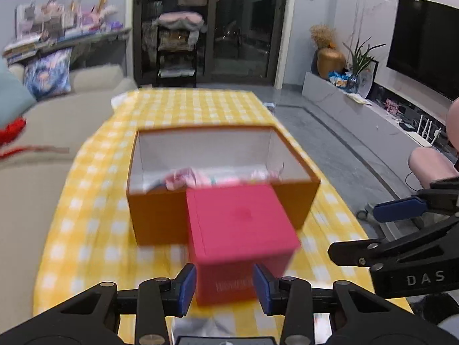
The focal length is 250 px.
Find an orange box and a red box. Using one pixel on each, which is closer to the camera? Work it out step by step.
Orange box: pixel (225, 151), depth ≈ 52.6 cm
Red box: pixel (240, 226), depth ≈ 27.8 cm
Comparison: 27.8 < 52.6
Closer to the camera: red box
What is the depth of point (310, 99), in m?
2.39
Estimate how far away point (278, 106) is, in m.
2.12
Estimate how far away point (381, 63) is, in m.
1.54
